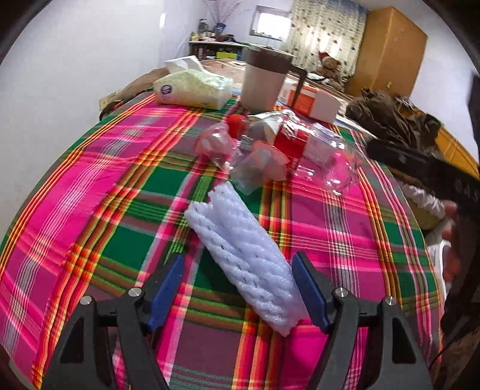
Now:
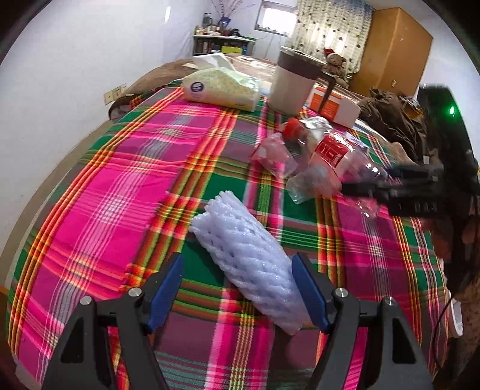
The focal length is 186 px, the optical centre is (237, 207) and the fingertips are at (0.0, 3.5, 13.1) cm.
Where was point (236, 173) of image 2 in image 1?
[180, 166]
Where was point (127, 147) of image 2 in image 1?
[94, 147]
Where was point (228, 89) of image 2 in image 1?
[193, 89]
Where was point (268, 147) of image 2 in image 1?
[212, 139]
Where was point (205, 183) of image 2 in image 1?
[147, 176]
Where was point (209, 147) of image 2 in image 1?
[162, 143]
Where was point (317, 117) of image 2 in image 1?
[283, 109]
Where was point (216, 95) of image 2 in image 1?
[183, 96]
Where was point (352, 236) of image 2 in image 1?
[306, 231]
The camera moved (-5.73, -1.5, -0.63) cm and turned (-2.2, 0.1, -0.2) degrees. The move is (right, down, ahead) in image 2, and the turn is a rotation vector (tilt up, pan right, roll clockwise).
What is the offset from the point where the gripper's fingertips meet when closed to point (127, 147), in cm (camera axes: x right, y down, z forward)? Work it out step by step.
Same point in image 1: (94, 147)
Lens distortion: too large to triangulate
Depth ≈ 18.4 cm
Right of the camera ≈ -13.0 cm
Down from the camera ≈ -7.2 cm
From the fingertips = (right, down, depth) - fingertips = (-13.0, -7.2, 18.4) - (0.0, 3.5, 13.1) = (-13.0, -10.7, 5.3) cm
If I closed now, would that point be between the fingertips? no
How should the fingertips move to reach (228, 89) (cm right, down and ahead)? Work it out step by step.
Same point in image 1: (193, 89)
Lens distortion: too large to triangulate
Depth ≈ 25.8 cm
Right of the camera ≈ -1.5 cm
Down from the camera ≈ -19.3 cm
From the fingertips = (right, down, depth) - fingertips = (-1.5, -19.3, 25.8) - (0.0, 3.5, 13.1) = (-1.5, -22.8, 12.7) cm
If I closed now, would that point be between the fingertips? no
